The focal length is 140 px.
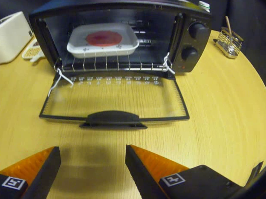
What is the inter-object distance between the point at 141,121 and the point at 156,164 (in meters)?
0.125

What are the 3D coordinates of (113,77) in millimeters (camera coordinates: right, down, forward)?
(-45, -57, 319)

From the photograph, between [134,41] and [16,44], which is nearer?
[134,41]

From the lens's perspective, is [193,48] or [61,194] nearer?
[61,194]

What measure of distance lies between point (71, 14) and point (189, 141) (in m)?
0.329

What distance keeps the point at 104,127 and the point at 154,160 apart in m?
0.145

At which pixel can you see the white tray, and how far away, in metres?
(81,45), 0.259 metres

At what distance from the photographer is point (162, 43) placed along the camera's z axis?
29.7cm

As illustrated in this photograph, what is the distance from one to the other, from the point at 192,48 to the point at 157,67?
9.3cm

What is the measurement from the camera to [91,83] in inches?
12.11

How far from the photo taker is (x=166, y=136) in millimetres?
256

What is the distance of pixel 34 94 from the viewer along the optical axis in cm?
28.6

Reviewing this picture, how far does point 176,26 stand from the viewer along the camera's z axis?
0.697ft

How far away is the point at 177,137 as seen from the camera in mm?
256

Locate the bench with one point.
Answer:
(222,117)

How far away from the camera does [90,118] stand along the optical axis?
8.82 inches

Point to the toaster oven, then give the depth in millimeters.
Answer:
(115, 36), 282 millimeters

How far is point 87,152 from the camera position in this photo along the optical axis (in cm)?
22.8

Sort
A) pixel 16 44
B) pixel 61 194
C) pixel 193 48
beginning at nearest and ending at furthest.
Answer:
1. pixel 61 194
2. pixel 193 48
3. pixel 16 44

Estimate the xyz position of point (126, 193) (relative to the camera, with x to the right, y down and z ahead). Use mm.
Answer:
(5, 184, 188)

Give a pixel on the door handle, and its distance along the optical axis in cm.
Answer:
(113, 118), 22.7 cm
